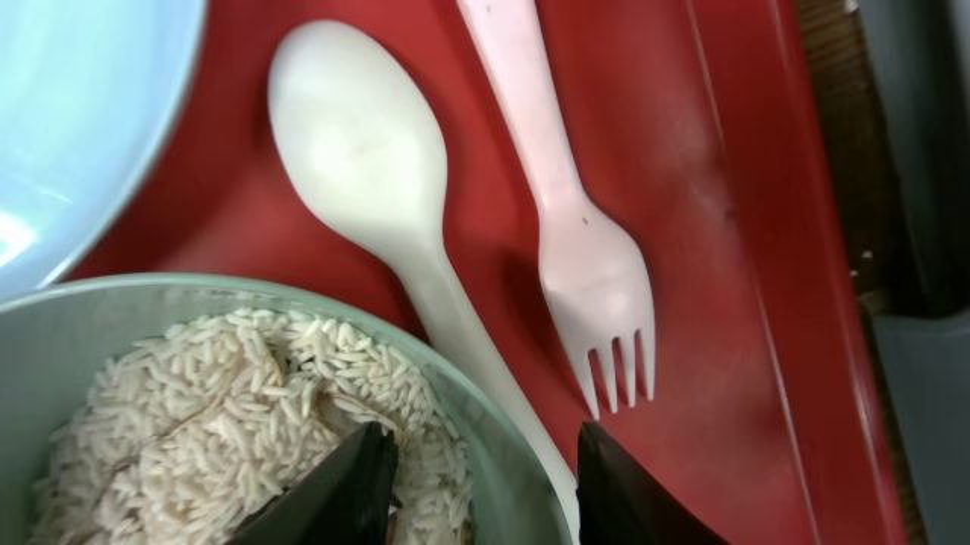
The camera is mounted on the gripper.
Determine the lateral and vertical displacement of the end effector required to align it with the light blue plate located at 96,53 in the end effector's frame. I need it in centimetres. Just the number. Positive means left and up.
[8.0, 6.9]
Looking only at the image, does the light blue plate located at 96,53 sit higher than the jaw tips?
yes
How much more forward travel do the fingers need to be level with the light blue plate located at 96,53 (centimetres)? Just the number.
3.9
